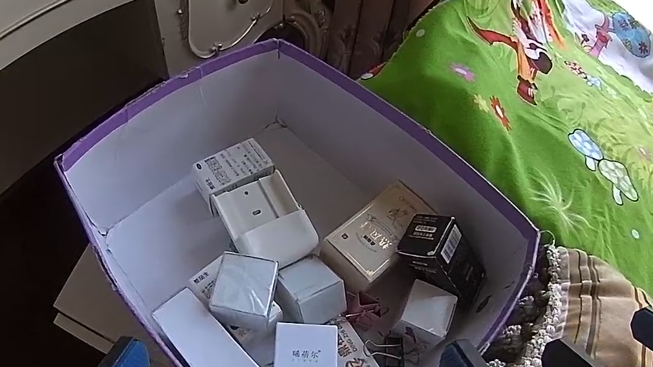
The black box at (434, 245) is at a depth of 11 inches.
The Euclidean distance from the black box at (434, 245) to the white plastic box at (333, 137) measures 7 inches.
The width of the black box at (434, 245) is 2 inches.
